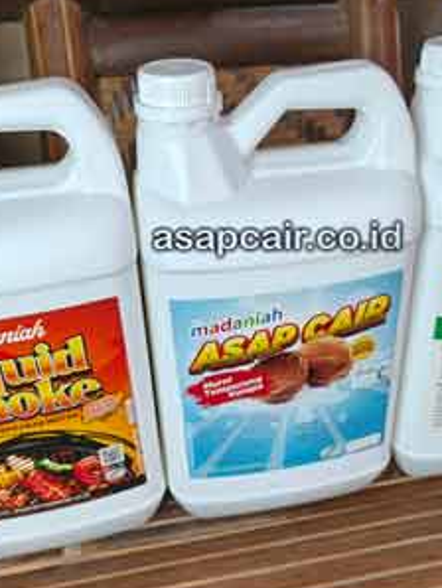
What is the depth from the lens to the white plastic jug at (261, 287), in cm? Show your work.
Edge pixels: (279, 69), (276, 507)
Actual size across the view ≈ 31.1 cm
Size in the image = √((279 − 276)² + (507 − 69)²) = 438 px
Focal length ≈ 630 px
Depth = focal length × actual size ÷ size in the image = 630 × 31.1 ÷ 438 = 44.7 cm
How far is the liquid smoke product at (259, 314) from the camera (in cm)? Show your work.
Edge pixels: (277, 70), (277, 508)
Actual size across the view ≈ 31.1 cm
Size in the image = 508 − 70 = 438 px
Depth = focal length × actual size ÷ size in the image = 630 × 31.1 ÷ 438 = 44.7 cm
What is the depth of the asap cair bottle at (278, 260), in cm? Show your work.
Edge pixels: (278, 70), (278, 507)
Actual size across the view ≈ 31.1 cm
Size in the image = 507 − 70 = 437 px
Depth = focal length × actual size ÷ size in the image = 630 × 31.1 ÷ 437 = 44.8 cm
